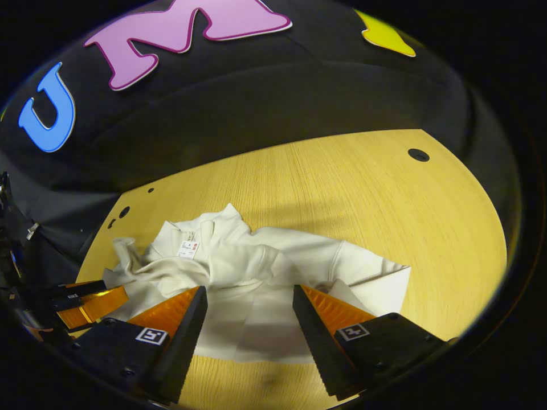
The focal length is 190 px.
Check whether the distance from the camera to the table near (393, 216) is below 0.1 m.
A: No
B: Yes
A
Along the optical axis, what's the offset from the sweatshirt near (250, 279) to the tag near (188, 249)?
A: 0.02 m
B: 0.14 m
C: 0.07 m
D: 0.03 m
C
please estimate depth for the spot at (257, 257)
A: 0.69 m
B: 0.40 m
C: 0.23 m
C
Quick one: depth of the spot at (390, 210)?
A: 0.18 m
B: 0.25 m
B
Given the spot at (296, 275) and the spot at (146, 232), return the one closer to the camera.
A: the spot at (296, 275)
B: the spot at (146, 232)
A
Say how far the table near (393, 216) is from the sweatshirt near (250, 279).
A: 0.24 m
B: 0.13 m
A
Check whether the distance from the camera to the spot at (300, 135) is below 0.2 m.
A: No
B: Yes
A
